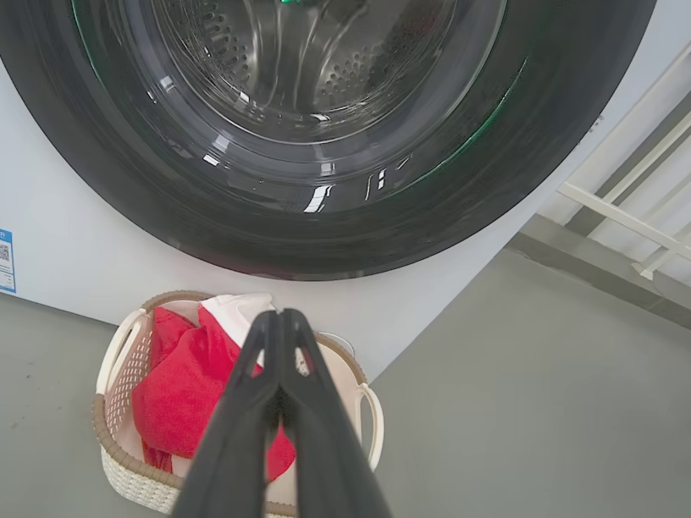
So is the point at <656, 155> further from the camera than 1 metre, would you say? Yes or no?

Yes.

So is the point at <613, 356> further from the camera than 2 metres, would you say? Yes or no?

No.

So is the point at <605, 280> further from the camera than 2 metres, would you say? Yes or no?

No.

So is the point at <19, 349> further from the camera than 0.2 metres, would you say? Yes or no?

Yes.

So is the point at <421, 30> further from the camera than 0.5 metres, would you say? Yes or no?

No.

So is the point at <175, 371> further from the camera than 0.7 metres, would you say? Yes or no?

No.

